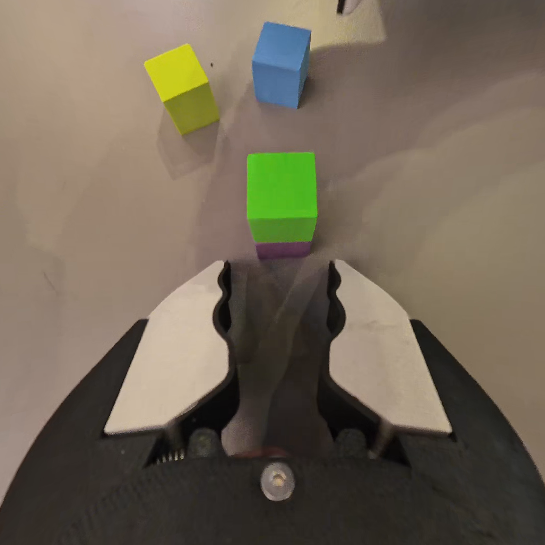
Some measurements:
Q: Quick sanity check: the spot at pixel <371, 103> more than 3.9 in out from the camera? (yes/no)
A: Yes.
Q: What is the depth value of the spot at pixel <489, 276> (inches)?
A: 5.6 in.
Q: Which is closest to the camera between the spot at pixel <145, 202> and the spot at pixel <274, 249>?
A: The spot at pixel <274, 249>.
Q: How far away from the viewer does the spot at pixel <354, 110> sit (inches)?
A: 6.6 in.
